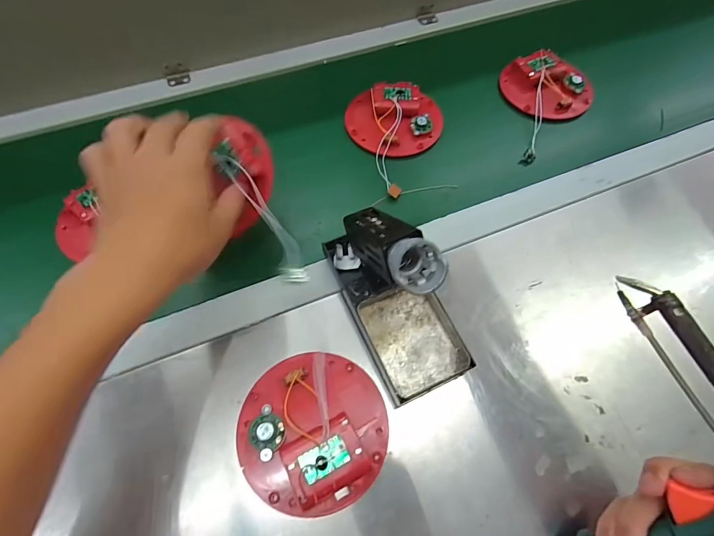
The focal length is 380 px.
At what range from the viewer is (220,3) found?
21.20 inches

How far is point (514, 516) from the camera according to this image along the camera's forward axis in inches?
20.55

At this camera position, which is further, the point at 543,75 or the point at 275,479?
the point at 543,75

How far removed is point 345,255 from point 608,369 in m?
0.269

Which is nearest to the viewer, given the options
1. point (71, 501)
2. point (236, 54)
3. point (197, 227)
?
point (197, 227)

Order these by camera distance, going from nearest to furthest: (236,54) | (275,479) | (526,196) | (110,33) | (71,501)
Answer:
1. (275,479)
2. (71,501)
3. (526,196)
4. (110,33)
5. (236,54)

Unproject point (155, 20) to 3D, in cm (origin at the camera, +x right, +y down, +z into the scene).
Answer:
(-26.5, -32.6, 50.6)

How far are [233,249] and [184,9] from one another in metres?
0.352

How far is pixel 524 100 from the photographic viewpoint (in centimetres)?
51.0

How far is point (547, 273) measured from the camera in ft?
1.298

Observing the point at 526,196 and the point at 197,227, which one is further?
the point at 526,196

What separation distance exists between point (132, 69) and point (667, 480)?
2.282 feet

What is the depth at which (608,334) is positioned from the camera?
35.3 cm

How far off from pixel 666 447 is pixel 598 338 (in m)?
0.100

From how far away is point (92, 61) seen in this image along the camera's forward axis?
49.1cm

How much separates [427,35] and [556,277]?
0.433 m

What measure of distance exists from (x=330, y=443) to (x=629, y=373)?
0.274 meters

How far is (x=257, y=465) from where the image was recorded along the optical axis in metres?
0.308

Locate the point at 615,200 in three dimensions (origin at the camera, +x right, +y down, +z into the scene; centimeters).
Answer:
(29.3, -7.6, 42.7)

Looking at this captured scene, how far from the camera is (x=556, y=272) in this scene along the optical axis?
39.3 centimetres

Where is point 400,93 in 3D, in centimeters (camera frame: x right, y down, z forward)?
(5.7, -22.5, 49.0)

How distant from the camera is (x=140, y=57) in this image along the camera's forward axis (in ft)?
1.685

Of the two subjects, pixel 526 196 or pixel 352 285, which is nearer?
pixel 352 285
